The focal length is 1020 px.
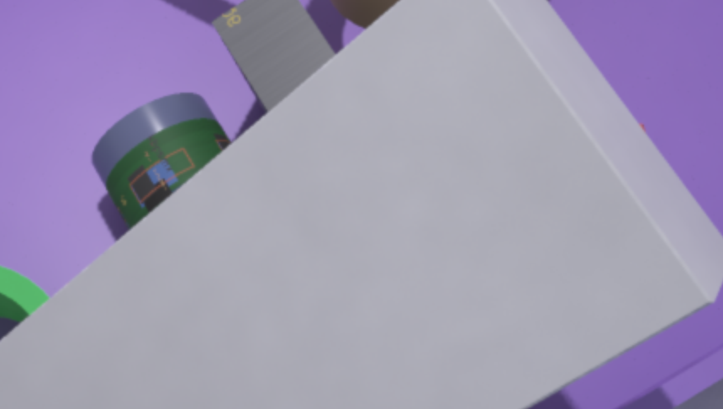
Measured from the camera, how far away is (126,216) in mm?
452

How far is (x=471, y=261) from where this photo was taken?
11.06 inches

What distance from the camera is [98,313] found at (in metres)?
0.329

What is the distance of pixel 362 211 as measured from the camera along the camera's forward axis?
0.291m

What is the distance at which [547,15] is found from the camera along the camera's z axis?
0.339m
